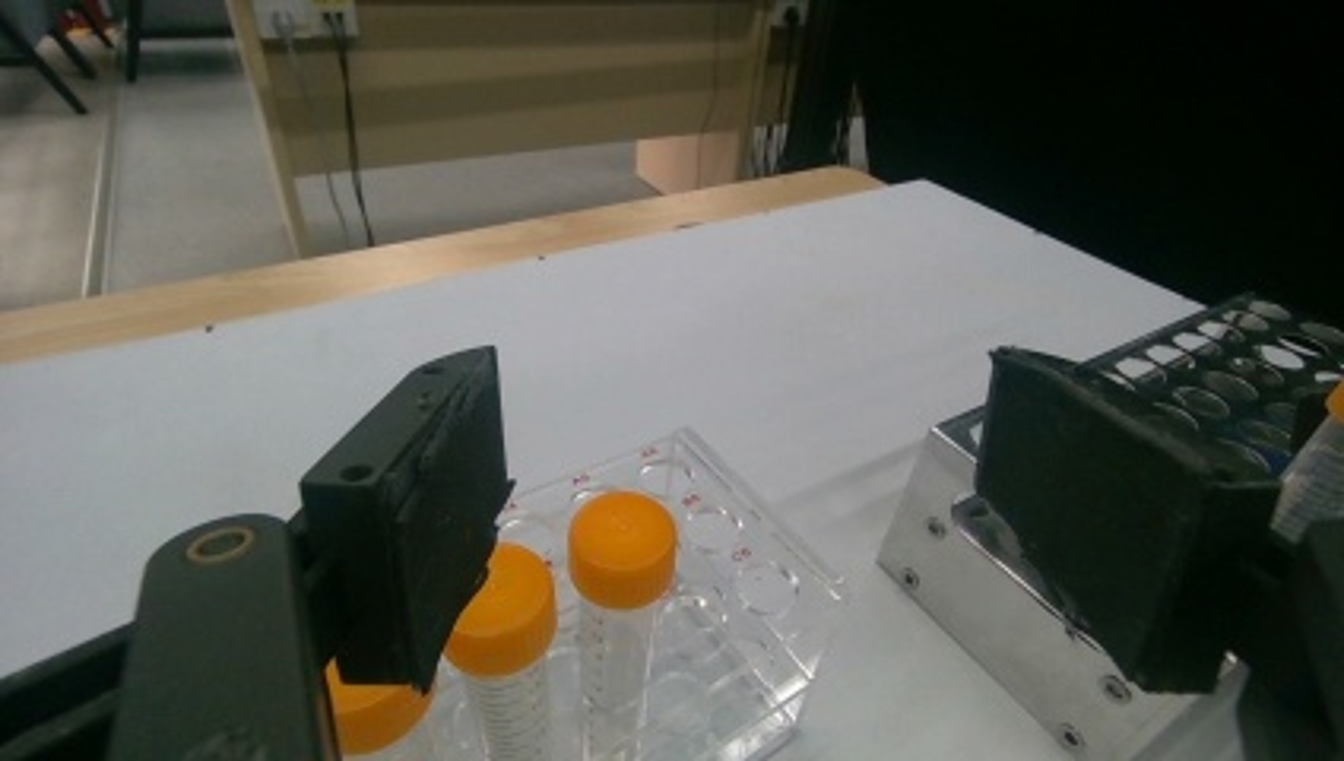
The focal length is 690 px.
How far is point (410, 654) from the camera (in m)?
0.071
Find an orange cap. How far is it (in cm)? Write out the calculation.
Location: (622, 531)
Opposite edges: (621, 493), (621, 607)
Span in pixels = 607 - 493 = 114 px
True span ≈ 2.1 cm
Depth = focal length · true span / span in pixels = 690 · 2.1 / 114 = 12.7 cm
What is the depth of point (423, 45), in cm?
139.1
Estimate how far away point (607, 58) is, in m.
1.576
